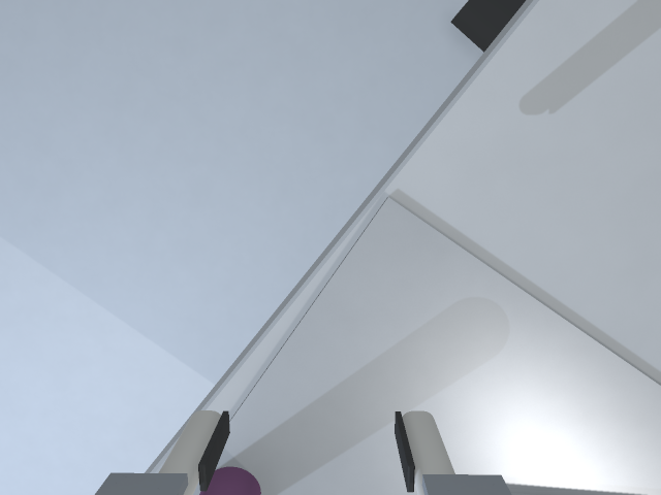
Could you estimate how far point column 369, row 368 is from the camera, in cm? Approx. 23.6 centimetres.
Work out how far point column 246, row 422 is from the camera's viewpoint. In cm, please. Approx. 24.4 centimetres.
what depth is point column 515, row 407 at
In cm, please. Approx. 24.1 centimetres.
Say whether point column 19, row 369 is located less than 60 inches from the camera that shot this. Yes.
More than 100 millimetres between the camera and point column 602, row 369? Yes.
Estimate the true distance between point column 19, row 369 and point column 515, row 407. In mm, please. Approx. 1302 millimetres.
